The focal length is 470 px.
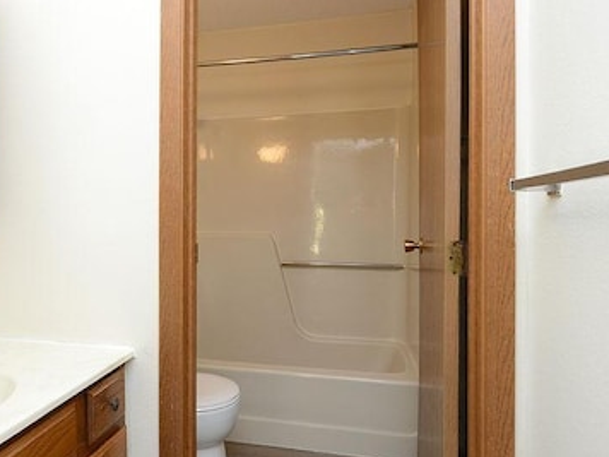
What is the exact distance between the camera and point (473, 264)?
117 centimetres

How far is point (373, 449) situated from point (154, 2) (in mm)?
2120

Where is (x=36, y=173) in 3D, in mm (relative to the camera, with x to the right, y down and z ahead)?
(-748, -153, 1205)

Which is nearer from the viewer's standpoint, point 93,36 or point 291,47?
point 93,36

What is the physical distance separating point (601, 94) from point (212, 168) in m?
2.37

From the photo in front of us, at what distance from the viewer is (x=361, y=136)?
2.86m

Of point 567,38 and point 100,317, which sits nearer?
point 567,38

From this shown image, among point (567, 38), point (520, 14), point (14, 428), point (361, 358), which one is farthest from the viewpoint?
point (361, 358)

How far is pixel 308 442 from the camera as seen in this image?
237 centimetres

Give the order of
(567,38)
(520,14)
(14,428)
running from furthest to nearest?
(520,14) > (567,38) > (14,428)

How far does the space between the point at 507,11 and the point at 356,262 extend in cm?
191

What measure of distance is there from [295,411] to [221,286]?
893 millimetres

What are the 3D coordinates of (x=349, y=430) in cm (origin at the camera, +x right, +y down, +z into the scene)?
(20, 97, 234)

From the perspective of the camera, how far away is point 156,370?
46.9 inches

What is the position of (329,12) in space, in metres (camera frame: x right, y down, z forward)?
(0.12, -1.25, 2.78)

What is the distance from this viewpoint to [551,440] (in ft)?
3.40

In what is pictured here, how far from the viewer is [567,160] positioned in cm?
97

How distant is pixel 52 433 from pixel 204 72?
2.51 m

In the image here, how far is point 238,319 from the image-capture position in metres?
2.88

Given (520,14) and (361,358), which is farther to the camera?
(361,358)

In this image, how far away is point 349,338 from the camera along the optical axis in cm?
291

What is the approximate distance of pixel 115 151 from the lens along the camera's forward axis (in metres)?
1.19

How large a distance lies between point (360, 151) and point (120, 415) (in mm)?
2108
